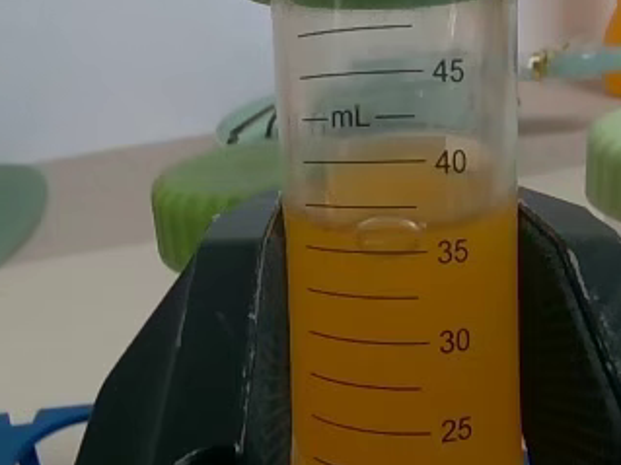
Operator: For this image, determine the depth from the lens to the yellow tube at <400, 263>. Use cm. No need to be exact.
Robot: 9 cm
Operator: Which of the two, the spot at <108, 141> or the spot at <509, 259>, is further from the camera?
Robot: The spot at <108, 141>
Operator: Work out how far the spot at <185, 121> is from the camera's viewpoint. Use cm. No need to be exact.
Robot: 58 cm
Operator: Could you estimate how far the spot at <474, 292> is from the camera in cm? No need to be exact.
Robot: 9 cm
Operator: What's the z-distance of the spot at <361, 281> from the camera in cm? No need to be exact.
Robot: 9 cm
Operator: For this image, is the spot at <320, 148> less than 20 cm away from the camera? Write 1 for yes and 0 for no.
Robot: 1
